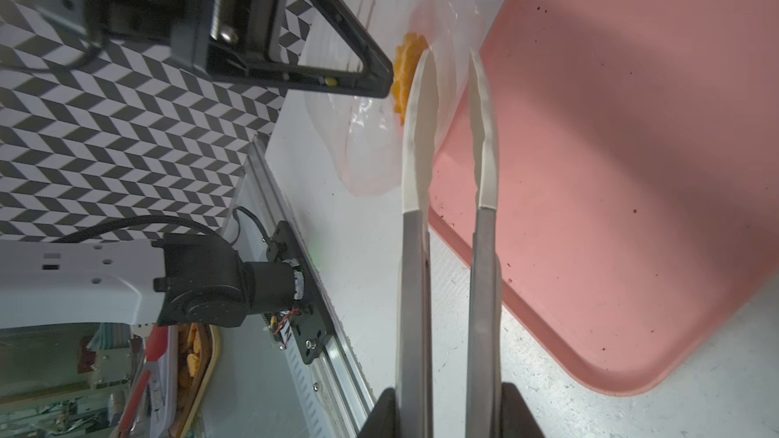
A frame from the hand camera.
The pink tray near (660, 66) — depth, in millimeters? Just the number.
=> 170
Compute the x-y correction (end-effector frame, no approach) needed to point the gripper at the pink tray. Measure in millimeters. Just the number. Positive means right and down.
=> (128, -92)
